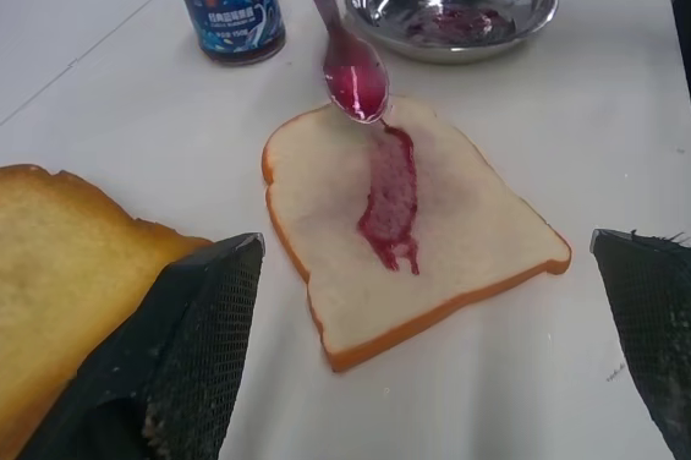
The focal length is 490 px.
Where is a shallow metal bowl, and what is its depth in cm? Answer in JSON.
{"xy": [437, 6], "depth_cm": 34.6}
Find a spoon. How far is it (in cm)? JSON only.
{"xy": [354, 69], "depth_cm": 21.7}
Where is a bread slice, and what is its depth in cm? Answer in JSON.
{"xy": [483, 242], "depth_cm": 20.6}
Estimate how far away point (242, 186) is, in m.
0.24
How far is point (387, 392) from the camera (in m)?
0.17
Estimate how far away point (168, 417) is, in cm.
6.1
